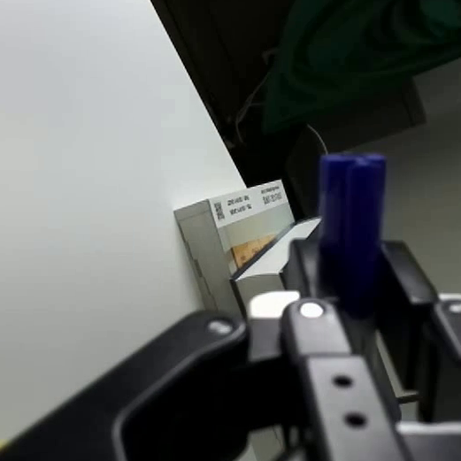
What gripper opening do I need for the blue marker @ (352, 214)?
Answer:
0.6 inches.
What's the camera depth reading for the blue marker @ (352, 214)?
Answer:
5.9 inches.
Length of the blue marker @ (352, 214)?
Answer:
1.5 inches.
